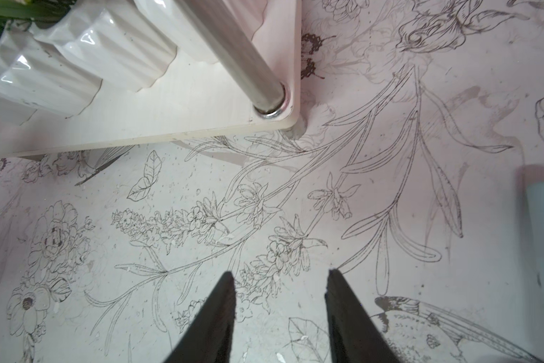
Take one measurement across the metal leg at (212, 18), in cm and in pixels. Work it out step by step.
Actual span ≈ 1.7 cm
Endpoints: (197, 30), (227, 8)
Span in pixels = √((227 − 197)² + (30 − 8)²) = 37 px
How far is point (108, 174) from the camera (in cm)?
33.4
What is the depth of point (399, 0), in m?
0.234
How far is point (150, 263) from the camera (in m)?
0.270
